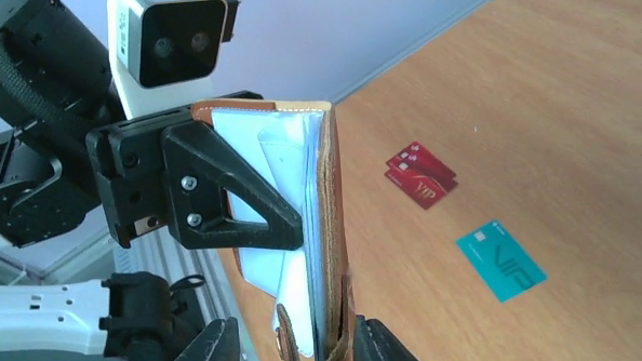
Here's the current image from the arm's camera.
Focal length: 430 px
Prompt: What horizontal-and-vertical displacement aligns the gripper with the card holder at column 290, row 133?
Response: 3 mm left, then 20 mm up.

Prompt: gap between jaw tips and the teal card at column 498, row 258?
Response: 424 mm.

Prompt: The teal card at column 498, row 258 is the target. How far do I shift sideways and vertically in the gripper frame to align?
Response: 218 mm right, then 193 mm down.

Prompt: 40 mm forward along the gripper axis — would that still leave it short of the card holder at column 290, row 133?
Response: Yes.

